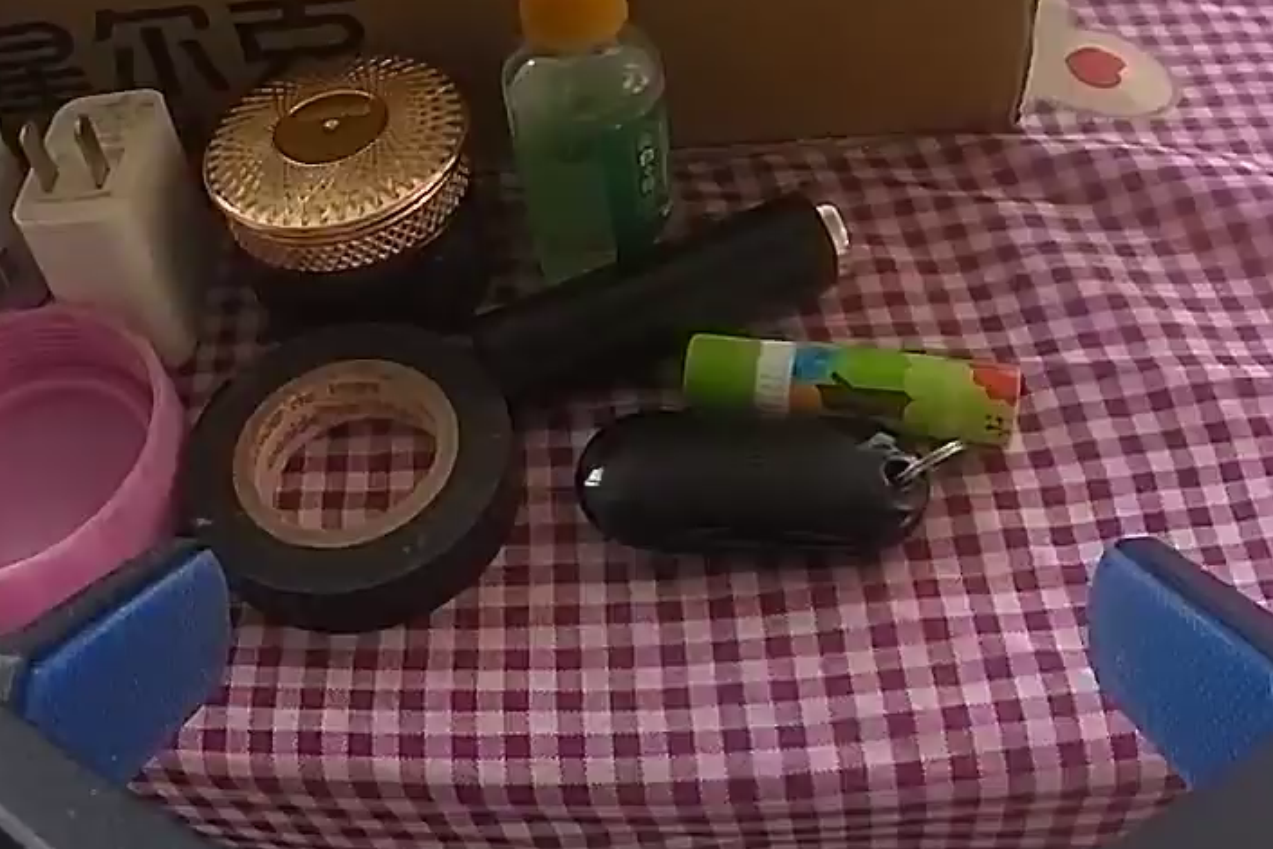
> Is the gold-lidded jar small enough across to fit a 100 millimeters opening?
Yes
> Could you tell me how far apart the pink lid at 26,461 and the gold-lidded jar at 336,167 really are? Give it in millimetres. No need to be exact. Reply in plain English.
The segment joining the pink lid at 26,461 and the gold-lidded jar at 336,167 has a length of 94 millimeters.
> In this picture, how far from the camera is the pink lid? Give it in millimetres. No need to be exact. Reply in plain English.
The picture puts the pink lid at a depth of 264 millimeters.
